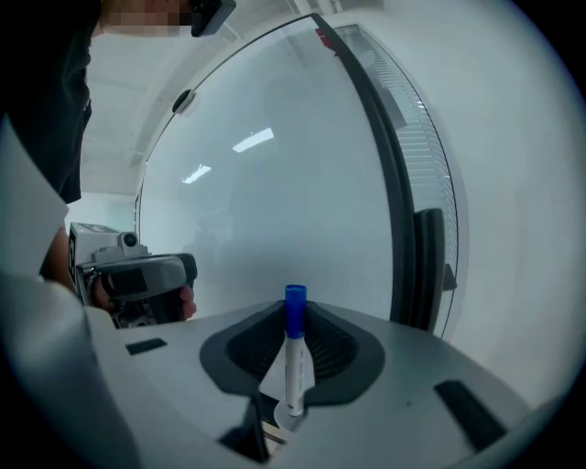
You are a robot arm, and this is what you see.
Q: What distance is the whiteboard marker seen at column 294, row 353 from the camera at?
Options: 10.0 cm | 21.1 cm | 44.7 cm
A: 10.0 cm
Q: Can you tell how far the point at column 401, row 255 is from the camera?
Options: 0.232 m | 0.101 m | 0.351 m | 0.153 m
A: 0.101 m
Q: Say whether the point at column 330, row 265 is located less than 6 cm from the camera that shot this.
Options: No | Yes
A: No
